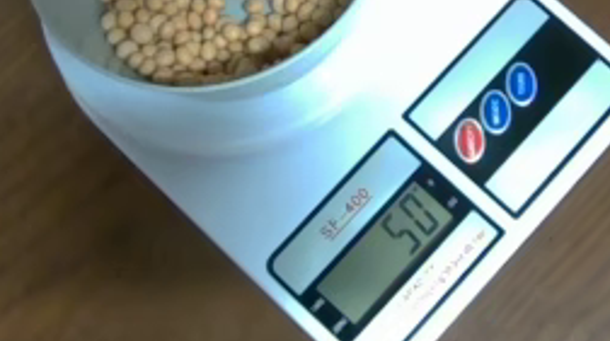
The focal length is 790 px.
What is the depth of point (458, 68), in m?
0.292
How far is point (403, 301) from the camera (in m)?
0.276
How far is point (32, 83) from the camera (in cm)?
33.1
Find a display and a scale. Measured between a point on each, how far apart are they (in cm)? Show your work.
Display: at (403, 233), depth ≈ 28.1 cm
Scale: at (371, 168), depth ≈ 28.5 cm
Difference in the image plane ≈ 2.6 cm
Depth difference = 28.5 - 28.1 = 0.4 cm
Straight-line distance = sqrt(difference in the image plane^2 + depth difference^2) = sqrt(2.6^2 + 0.4^2) = 2.6 cm
